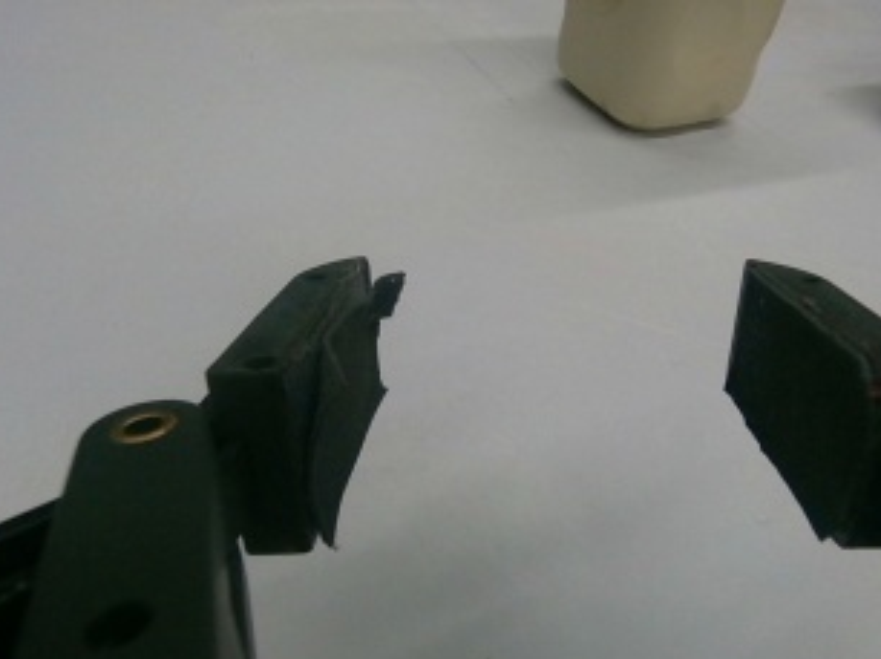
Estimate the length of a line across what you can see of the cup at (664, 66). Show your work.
Real span ≈ 9.4 cm
Endpoints: (559, 66), (755, 66)
Span in pixels = 755 − 559 = 196 px
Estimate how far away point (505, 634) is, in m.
0.131
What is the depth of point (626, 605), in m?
0.139
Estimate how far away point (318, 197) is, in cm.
23.2
